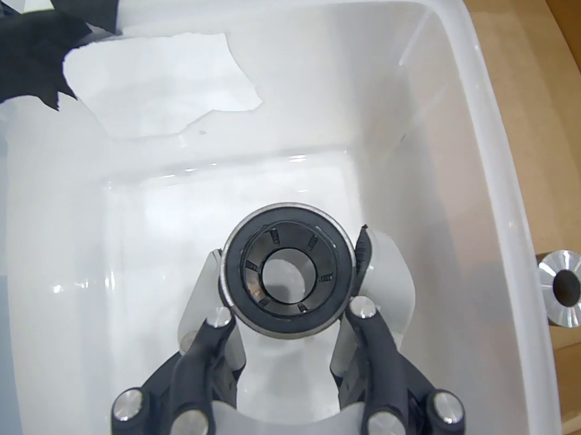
From the image, the width of the torn white paper label is estimated at 7 cm.
The depth at the torn white paper label is 11 cm.
